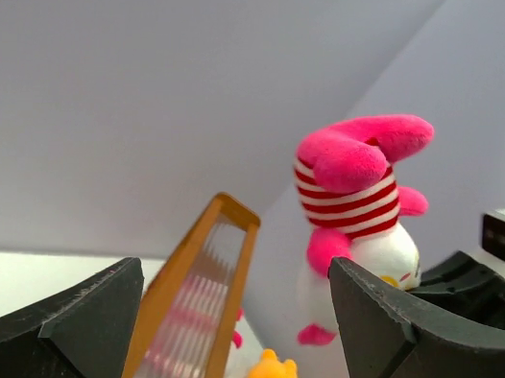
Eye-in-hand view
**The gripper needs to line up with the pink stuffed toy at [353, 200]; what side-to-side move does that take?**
About 0.083 m right.

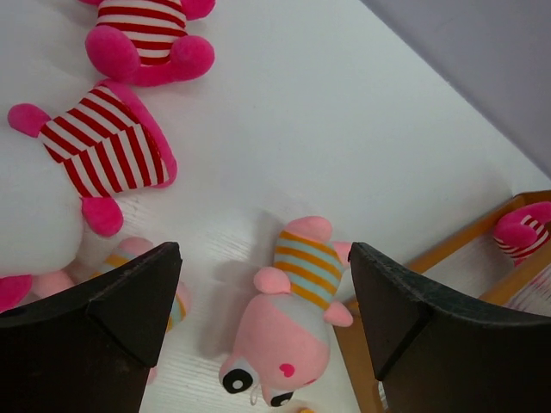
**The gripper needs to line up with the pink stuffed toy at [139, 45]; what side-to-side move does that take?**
About 0.116 m left.

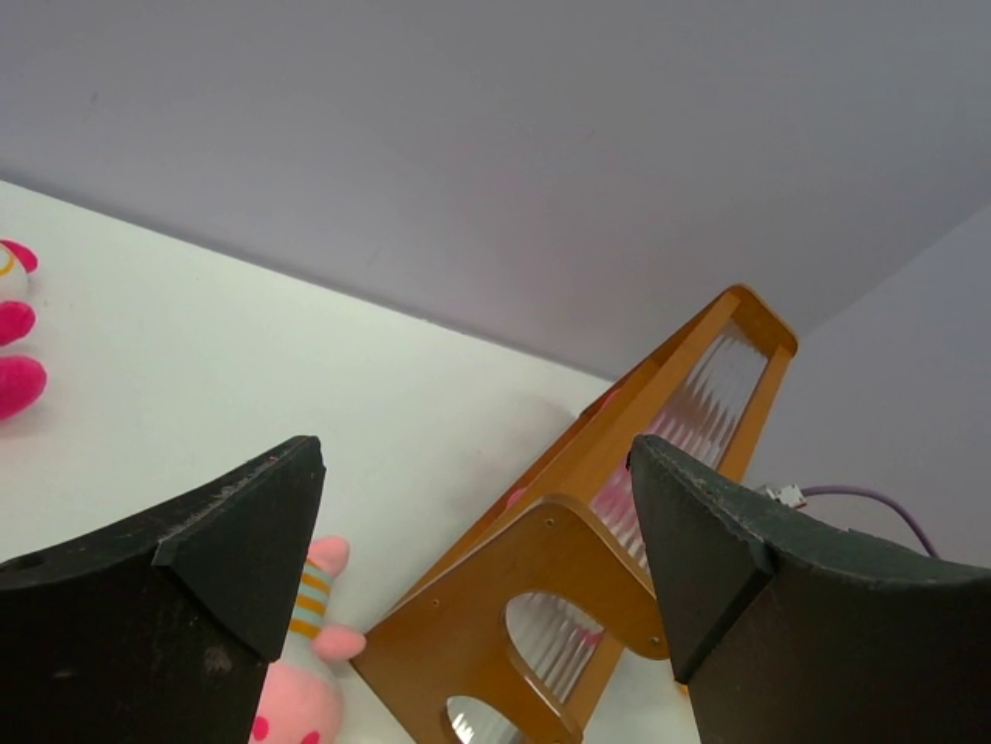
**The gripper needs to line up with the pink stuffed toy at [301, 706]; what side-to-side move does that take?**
About 0.125 m left.

